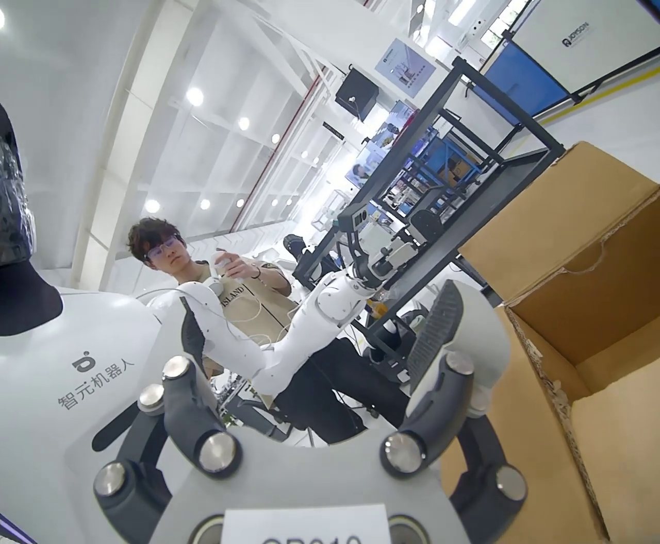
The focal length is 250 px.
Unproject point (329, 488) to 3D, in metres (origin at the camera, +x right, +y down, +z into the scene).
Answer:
(0.001, 0.046, 0.051)

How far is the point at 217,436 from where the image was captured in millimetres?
58

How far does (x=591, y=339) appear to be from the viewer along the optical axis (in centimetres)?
33.3

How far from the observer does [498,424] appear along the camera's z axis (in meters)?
0.236

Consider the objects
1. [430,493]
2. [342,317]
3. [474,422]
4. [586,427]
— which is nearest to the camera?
[430,493]

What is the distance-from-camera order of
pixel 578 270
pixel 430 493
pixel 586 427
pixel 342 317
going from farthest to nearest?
pixel 342 317
pixel 578 270
pixel 586 427
pixel 430 493

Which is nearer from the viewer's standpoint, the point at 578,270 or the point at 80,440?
the point at 80,440

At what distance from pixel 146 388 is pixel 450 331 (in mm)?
99

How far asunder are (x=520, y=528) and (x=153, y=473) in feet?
0.814

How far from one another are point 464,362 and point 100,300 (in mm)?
447

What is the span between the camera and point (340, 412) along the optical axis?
87.9 centimetres

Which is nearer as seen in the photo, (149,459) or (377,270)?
(149,459)

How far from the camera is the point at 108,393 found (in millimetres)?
257

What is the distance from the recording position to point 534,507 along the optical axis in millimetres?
161

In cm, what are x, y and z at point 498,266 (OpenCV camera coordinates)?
(26.2, -0.4, 36.2)

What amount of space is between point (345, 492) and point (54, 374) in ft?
1.100

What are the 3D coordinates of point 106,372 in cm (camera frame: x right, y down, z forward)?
(-24.0, 11.4, 26.5)

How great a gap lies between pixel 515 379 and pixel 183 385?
0.321 meters

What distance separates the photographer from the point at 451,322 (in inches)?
3.26

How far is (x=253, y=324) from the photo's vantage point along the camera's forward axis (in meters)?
0.891

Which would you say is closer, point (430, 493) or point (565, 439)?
point (430, 493)

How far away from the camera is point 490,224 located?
0.363 meters

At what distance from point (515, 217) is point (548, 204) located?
4.3cm
